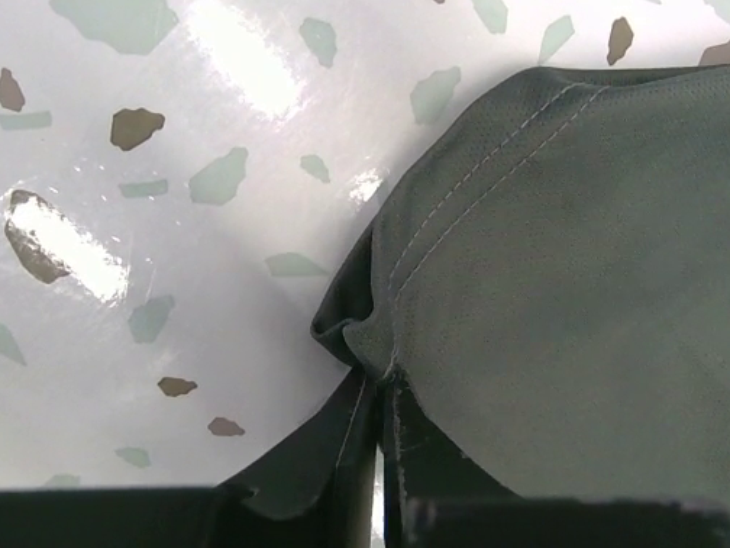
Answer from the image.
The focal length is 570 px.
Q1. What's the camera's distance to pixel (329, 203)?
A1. 14.3cm

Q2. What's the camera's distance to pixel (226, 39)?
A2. 13.5cm

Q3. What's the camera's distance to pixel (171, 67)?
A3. 13.4cm

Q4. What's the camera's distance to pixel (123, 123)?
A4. 13.4cm

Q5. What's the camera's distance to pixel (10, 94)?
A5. 13.0cm

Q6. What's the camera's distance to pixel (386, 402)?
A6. 11.7cm

